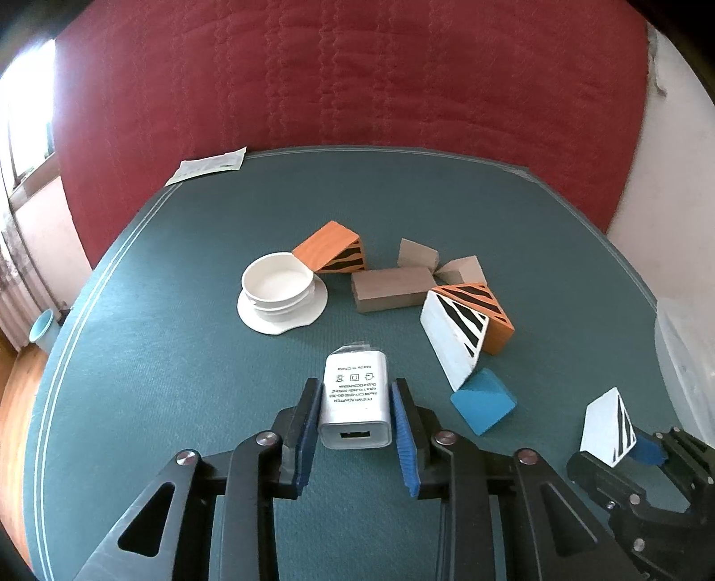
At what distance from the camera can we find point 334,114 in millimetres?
390

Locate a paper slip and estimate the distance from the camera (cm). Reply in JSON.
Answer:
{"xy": [208, 166], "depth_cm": 39.0}

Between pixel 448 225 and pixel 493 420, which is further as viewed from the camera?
pixel 448 225

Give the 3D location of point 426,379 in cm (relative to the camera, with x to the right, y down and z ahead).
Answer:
(4.1, 4.0, 15.9)

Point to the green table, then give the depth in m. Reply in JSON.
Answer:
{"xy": [179, 358], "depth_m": 0.156}

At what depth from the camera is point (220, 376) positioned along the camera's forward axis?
15.0cm

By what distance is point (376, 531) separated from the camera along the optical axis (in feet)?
0.321

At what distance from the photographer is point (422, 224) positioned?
11.01 inches

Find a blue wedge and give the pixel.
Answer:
(485, 405)

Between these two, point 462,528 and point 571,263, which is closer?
point 462,528

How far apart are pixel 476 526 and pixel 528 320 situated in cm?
18.9

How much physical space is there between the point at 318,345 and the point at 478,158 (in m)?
0.512

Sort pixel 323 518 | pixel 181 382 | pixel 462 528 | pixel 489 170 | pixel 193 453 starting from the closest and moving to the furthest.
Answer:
pixel 462 528, pixel 193 453, pixel 323 518, pixel 181 382, pixel 489 170

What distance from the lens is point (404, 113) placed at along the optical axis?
0.387 meters

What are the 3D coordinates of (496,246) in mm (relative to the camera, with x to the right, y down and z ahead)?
(147, -70, 262)

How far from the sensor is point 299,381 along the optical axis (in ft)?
0.499

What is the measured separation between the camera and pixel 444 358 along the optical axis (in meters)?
0.162

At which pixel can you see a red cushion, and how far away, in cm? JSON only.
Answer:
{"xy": [358, 76], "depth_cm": 33.7}

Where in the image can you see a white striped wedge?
[454, 335]

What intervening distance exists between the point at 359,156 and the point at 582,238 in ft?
1.295

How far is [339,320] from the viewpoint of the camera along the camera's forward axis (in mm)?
187

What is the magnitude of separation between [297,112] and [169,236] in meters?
0.312

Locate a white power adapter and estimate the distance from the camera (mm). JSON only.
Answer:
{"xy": [355, 405], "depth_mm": 105}
